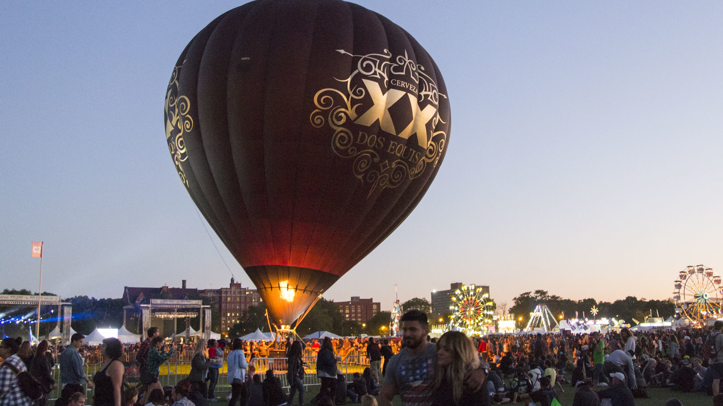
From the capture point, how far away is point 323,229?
2144 cm

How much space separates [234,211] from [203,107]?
3648 millimetres

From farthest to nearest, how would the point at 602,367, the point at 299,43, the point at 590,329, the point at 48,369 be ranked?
1. the point at 590,329
2. the point at 299,43
3. the point at 602,367
4. the point at 48,369

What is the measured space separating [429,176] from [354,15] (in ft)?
21.4

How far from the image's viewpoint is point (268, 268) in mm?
22085

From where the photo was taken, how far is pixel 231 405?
1262 centimetres

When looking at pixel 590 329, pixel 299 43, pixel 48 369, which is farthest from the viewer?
pixel 590 329

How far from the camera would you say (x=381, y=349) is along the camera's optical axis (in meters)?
20.4

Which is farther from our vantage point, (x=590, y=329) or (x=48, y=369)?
(x=590, y=329)

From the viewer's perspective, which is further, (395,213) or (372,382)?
(395,213)

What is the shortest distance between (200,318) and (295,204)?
47854 mm

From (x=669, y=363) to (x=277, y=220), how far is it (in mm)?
13091

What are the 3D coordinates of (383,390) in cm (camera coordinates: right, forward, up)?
(18, 499, -150)

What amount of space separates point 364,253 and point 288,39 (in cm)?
816

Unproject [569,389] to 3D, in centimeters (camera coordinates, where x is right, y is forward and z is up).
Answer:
(616, 1835, -551)

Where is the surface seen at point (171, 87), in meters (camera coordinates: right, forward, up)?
(-7.00, 23.32, 4.24)

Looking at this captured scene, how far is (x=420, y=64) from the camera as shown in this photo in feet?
74.3

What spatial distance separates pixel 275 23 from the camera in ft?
69.4

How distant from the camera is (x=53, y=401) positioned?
16.3 meters

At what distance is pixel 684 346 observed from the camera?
27283 mm

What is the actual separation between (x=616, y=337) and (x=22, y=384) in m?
22.8

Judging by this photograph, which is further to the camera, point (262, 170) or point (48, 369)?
point (262, 170)

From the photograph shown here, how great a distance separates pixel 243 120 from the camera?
2045 centimetres
